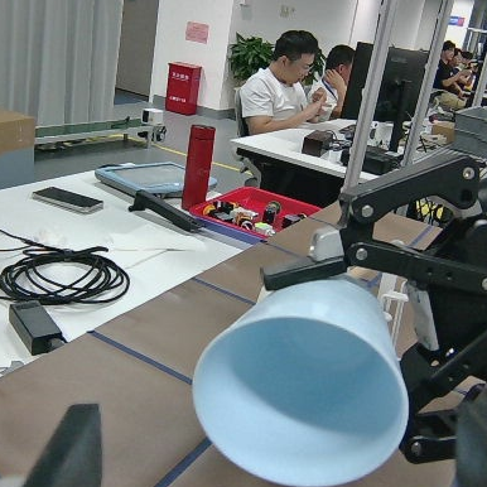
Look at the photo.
Distance from the claw tips to the light-blue cup is estimated at 0.128 m.
